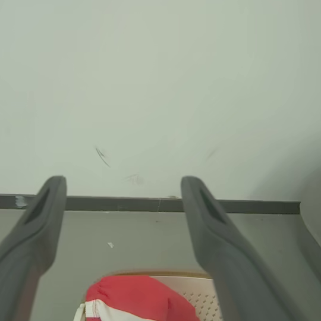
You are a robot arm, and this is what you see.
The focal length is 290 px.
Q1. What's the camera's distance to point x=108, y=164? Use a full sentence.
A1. Relative to the camera, point x=108, y=164 sits at a depth of 664 mm.

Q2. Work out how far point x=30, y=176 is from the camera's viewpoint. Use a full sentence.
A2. From the lens, point x=30, y=176 is about 653 mm away.

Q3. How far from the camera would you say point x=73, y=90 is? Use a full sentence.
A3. Measured from the camera, point x=73, y=90 is 545 mm away.

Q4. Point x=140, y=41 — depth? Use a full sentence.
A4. The depth at point x=140, y=41 is 510 mm.

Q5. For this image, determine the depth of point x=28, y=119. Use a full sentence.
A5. The camera is separated from point x=28, y=119 by 566 mm.

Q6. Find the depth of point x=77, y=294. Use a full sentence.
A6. The depth at point x=77, y=294 is 545 mm.

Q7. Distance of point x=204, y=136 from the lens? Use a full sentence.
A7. From where the picture was taken, point x=204, y=136 is about 656 mm away.

